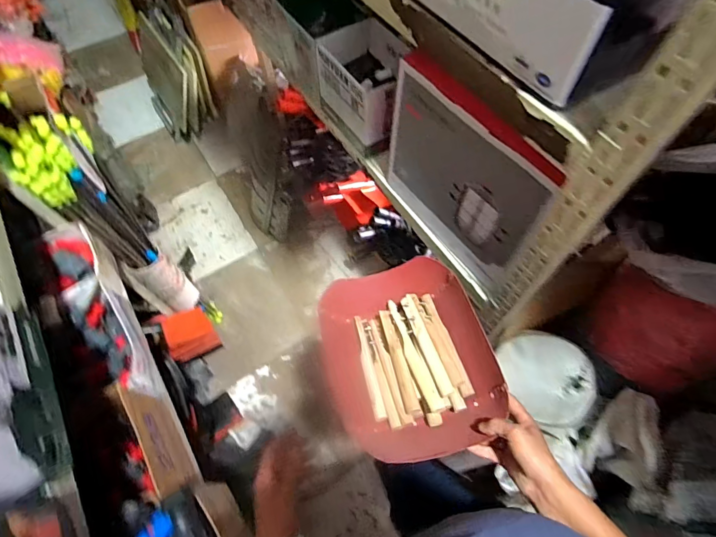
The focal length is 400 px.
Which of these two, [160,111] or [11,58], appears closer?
[11,58]

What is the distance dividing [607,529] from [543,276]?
33.0cm

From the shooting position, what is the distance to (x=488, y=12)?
17.79 inches

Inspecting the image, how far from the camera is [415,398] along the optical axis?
23.26 inches

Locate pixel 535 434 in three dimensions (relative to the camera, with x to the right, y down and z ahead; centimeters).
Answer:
(22.2, 20.8, 49.6)

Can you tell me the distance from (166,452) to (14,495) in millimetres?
417

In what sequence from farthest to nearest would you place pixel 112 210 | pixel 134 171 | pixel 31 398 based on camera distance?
pixel 134 171
pixel 112 210
pixel 31 398

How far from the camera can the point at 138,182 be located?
2.05 metres

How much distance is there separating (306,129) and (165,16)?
1094 millimetres

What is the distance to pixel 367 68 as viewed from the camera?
3.209ft

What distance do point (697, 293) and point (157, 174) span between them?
2252 millimetres

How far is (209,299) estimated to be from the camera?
1.73 m

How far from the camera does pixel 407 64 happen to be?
674 mm

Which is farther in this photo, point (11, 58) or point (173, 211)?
point (173, 211)

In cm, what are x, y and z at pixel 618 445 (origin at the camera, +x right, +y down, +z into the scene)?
(56.8, 38.6, 86.3)

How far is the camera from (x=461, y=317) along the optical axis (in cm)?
59.4

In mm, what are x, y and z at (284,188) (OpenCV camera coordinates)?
(-303, -332, 1641)

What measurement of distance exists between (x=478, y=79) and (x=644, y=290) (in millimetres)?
540

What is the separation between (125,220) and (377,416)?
0.93 meters

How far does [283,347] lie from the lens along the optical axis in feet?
5.30

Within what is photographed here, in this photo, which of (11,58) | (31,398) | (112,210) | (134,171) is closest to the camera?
(31,398)

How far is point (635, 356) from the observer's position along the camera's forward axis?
85.3 centimetres

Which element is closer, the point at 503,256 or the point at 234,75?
the point at 503,256
